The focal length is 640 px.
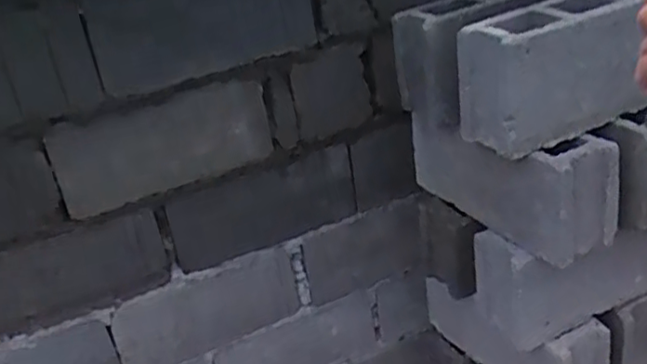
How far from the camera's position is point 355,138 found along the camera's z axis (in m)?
1.34

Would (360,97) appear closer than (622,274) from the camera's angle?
No

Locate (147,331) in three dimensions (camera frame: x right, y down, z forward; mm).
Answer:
(-364, 310, 1330)

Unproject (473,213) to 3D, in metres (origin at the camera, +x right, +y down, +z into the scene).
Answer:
(0.265, 0.055, 1.137)

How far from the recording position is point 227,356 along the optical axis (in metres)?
1.44

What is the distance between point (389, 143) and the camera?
54.18 inches

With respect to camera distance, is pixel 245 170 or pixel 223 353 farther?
pixel 223 353

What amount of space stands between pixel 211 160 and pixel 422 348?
0.80 metres

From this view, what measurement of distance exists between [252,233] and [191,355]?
1.075 feet

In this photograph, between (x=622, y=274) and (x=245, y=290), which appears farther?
(x=245, y=290)

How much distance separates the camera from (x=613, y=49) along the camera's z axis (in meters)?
0.97

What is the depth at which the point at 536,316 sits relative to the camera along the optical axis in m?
1.10

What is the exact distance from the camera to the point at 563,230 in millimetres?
1001

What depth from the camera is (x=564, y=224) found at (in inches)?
39.14

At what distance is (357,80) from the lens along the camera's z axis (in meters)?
1.30

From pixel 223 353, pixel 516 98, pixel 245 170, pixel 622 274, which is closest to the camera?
pixel 516 98

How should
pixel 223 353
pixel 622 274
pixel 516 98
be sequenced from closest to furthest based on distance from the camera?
pixel 516 98 → pixel 622 274 → pixel 223 353

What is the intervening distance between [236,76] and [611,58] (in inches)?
25.43

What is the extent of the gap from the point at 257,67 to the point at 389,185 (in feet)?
1.34

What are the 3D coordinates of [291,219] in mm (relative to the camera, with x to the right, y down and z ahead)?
(-67, 79, 1347)

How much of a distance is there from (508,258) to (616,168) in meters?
0.22

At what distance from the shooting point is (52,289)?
1.19m

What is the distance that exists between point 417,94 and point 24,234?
74.2 centimetres
